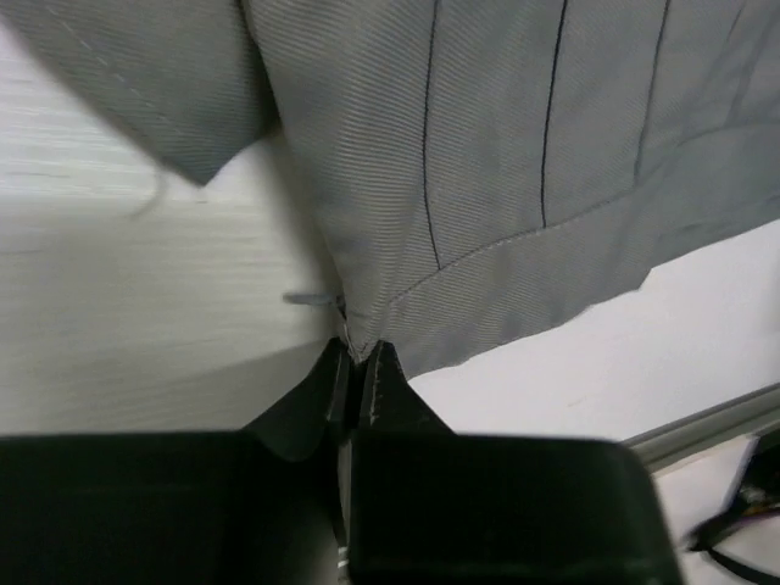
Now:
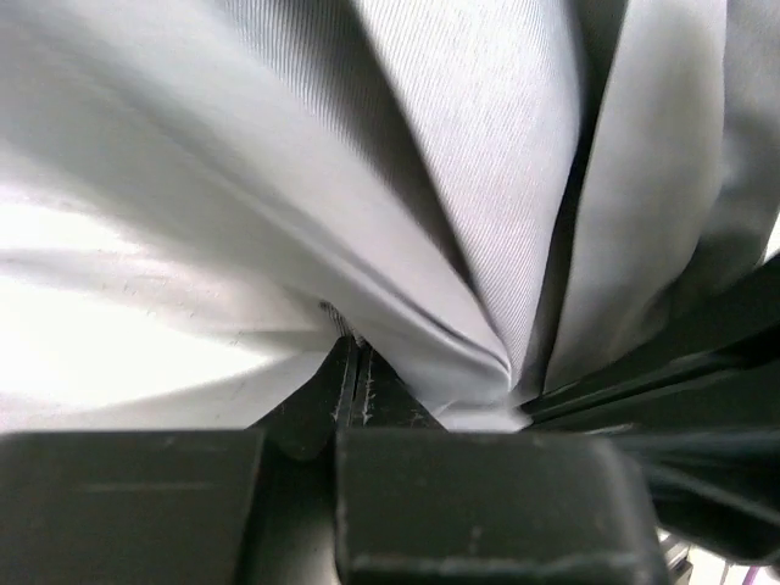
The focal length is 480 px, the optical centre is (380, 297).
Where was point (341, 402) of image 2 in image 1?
on the gripper
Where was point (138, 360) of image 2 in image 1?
out of view
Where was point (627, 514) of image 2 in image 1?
on the gripper
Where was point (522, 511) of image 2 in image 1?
on the gripper
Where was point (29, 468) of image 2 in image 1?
on the gripper
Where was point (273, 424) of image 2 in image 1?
on the gripper
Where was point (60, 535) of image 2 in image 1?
on the gripper
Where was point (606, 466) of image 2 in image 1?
on the gripper
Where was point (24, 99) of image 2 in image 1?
out of view
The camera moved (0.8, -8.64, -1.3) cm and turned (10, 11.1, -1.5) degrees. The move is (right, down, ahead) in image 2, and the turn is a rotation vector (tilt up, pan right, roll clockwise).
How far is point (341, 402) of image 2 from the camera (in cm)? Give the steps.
Same point in image 1: it moves with the camera, so can't triangulate
Estimated depth ≈ 9.4 cm
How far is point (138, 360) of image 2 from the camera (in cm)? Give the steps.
Same point in image 1: out of view, so can't triangulate
Estimated depth ≈ 11.9 cm
